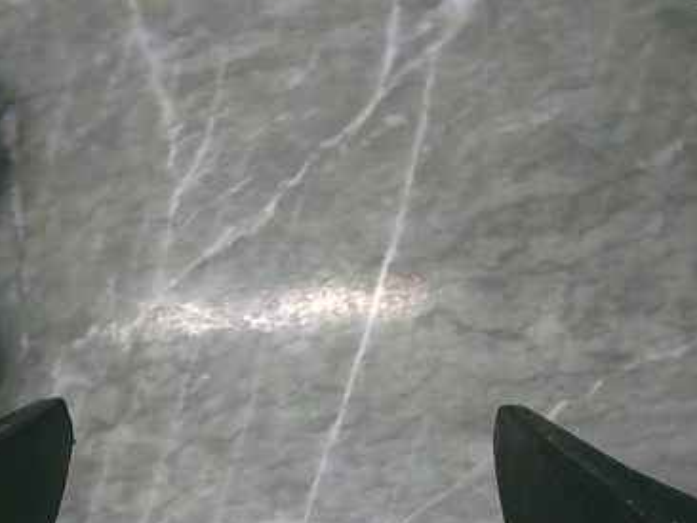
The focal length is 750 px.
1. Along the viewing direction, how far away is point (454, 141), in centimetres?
Somewhere near 31.4 cm.
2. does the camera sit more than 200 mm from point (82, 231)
yes
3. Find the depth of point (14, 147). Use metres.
Point (14, 147) sits about 0.381 m away.
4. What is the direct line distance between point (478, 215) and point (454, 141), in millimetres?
Just about 33 mm.
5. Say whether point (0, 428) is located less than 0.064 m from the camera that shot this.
no
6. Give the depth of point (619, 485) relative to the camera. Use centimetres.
10.0 cm or so.
